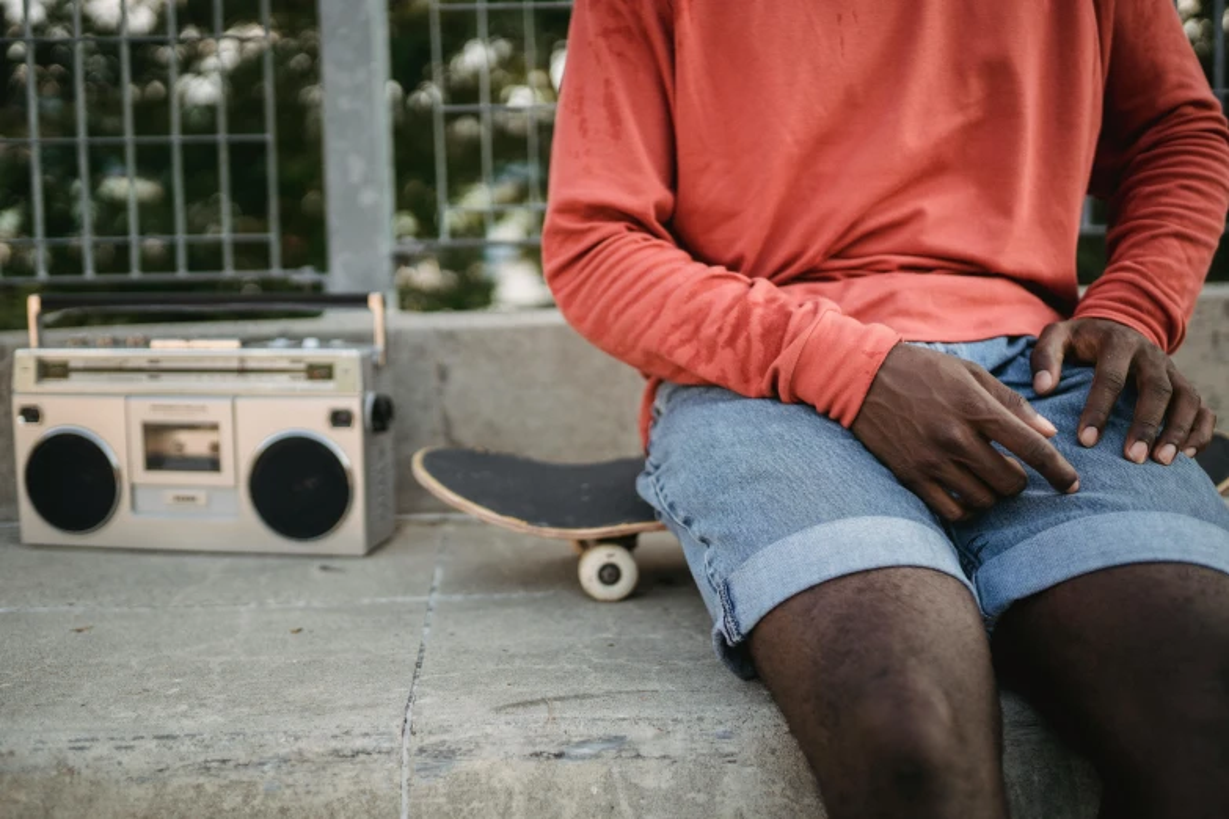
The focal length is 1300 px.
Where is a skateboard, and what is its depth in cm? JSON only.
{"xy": [551, 507], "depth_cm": 130.7}
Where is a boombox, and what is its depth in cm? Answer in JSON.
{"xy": [204, 435], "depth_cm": 148.9}
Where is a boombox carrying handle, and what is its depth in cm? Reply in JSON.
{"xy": [207, 303], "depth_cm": 147.5}
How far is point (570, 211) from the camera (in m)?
1.03
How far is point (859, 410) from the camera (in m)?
0.93
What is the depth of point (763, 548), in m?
0.89
